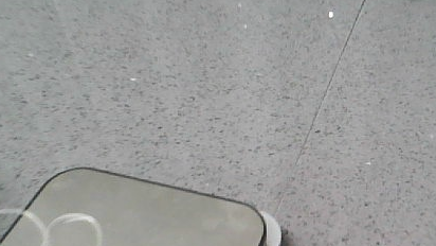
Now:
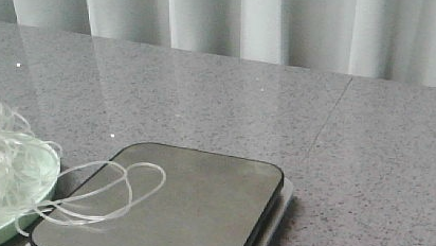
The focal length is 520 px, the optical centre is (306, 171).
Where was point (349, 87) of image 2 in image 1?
[361, 17]
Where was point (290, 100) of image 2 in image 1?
[283, 44]
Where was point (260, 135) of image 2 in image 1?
[242, 112]
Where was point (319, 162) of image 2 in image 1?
[318, 162]
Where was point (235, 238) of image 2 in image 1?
out of view
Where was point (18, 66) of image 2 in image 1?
out of view
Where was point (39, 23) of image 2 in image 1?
out of view
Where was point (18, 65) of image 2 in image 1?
out of view
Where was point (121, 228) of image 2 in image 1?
out of view
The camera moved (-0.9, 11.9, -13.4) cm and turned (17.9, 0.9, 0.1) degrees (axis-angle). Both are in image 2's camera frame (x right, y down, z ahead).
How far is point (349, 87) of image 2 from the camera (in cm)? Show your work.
In image 1: (361, 17)
Lens distortion: small
Without the rotation = (361, 17) rotated by (-17.9, -0.9, -0.1) degrees = (350, 184)
Disparity in y = 184 - 87 = 97 px
Pixels from centre = 184 - 171 = 13 px
Depth = (focal length * move down - pixels from centre * move ahead) / disparity = (520 * 11.9 - 13 * (-13.4)) / 97 = (6188 - (-174.2)) / 97 = 6362.2 / 97 = 65.6 cm
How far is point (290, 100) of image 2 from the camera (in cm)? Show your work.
In image 1: (283, 44)
Lens distortion: small
Without the rotation = (283, 44) rotated by (-17.9, -0.9, -0.1) degrees = (275, 209)
Disparity in y = 209 - 100 = 109 px
Pixels from centre = 209 - 171 = 38 px
Depth = (focal length * move down - pixels from centre * move ahead) / disparity = (520 * 11.9 - 38 * (-13.4)) / 109 = (6188 - (-509.2)) / 109 = 6697.2 / 109 = 61.4 cm
